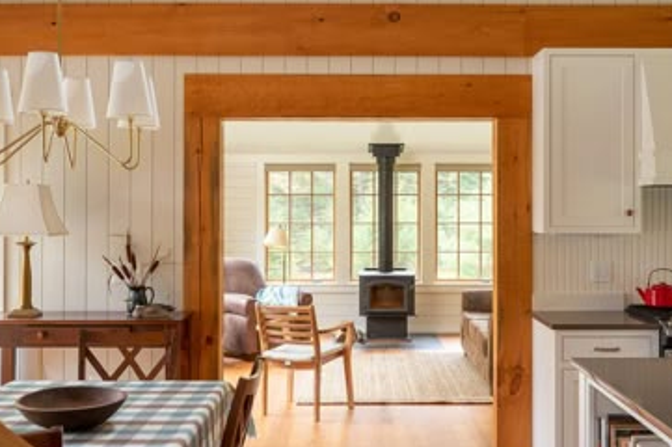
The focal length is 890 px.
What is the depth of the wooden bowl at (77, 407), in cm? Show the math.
Opposite edges: (16, 404), (122, 404)
Actual span ≈ 33.9 cm
Span in the image = 122 − 16 = 106 px
Depth = focal length × actual span / span in the image = 890 × 33.9 / 106 = 284.6 cm
